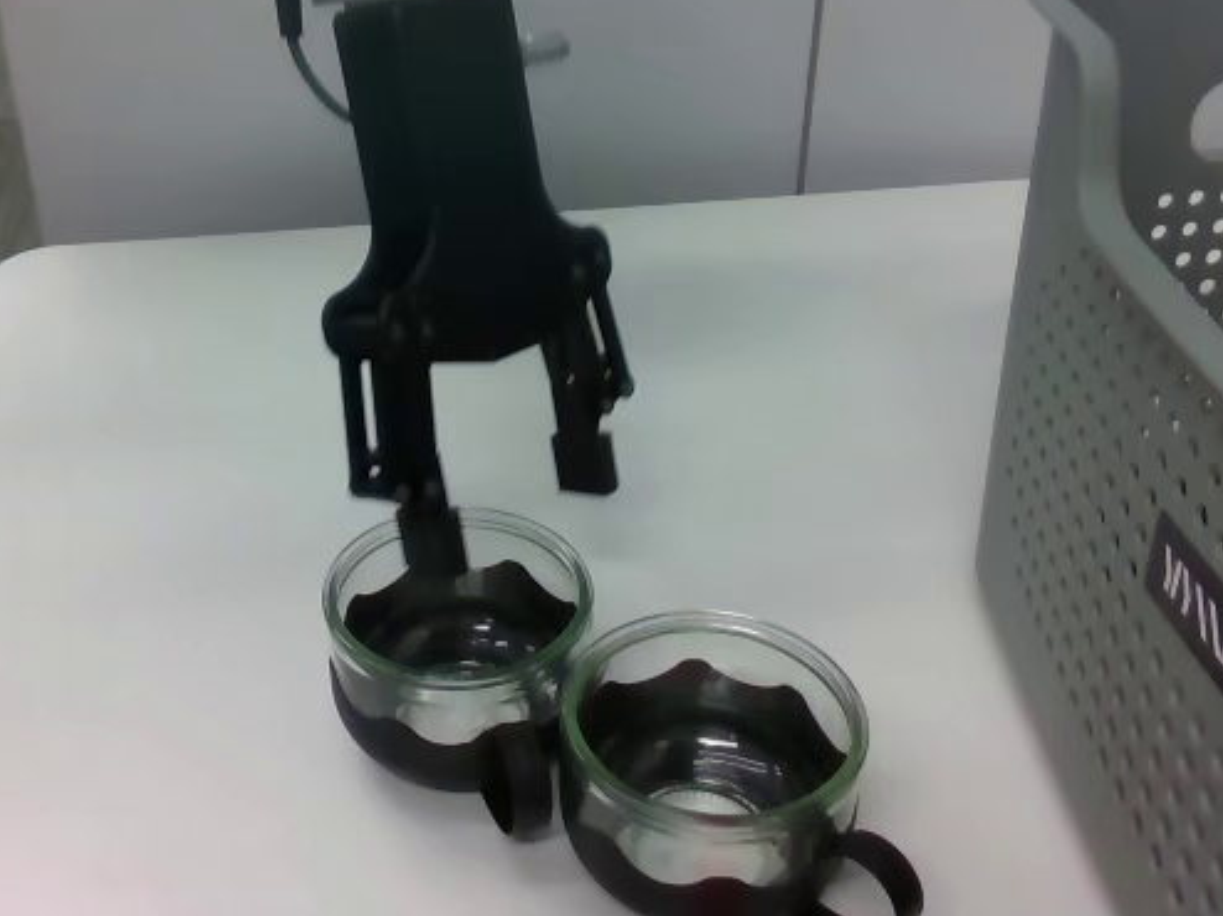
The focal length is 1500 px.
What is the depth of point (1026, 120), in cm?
74.6
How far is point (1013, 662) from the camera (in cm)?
42.8
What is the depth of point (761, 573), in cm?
48.4
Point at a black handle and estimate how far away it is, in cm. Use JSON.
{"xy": [513, 781], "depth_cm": 37.7}
